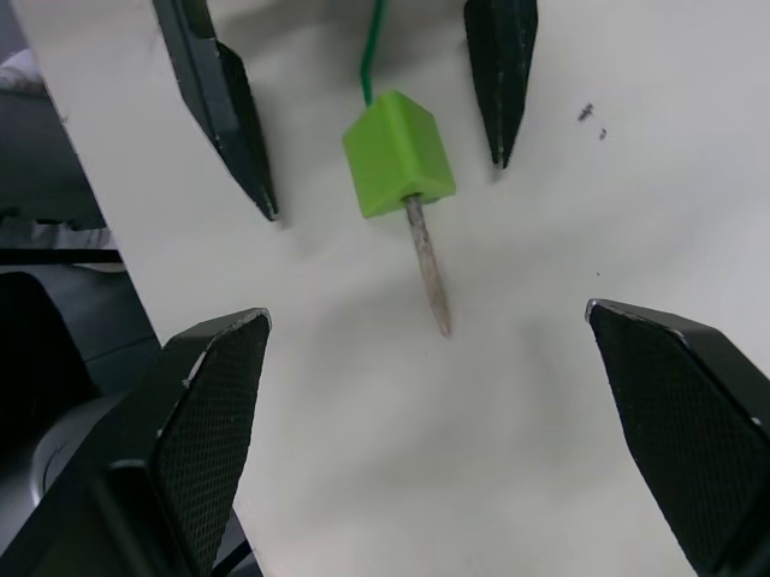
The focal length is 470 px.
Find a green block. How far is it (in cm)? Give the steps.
Position in the image: (394, 149)
Edges: (381, 95), (407, 195)
Size in pixels = sqrt((407 - 381)**2 + (195 - 95)**2) = 103 px
Real size ~ 3.1 cm
Depth = focal length * real size / size in pixels = 470 * 3.1 / 103 = 14.1 cm
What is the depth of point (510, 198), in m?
0.16
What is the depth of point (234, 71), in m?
0.14
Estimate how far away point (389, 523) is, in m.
0.15
